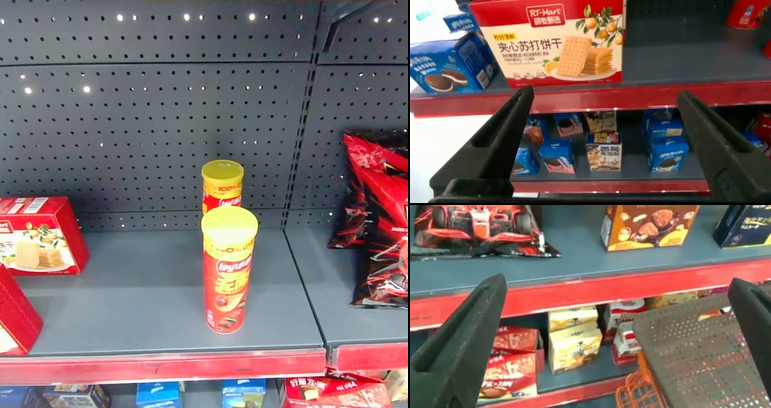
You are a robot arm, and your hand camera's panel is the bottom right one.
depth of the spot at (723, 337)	56.3 cm
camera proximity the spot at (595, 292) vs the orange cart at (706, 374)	the spot at (595, 292)
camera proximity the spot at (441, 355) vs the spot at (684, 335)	the spot at (441, 355)
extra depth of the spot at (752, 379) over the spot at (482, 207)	17.5 cm
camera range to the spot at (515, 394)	68.4 cm
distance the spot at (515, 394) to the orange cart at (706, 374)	42.3 cm
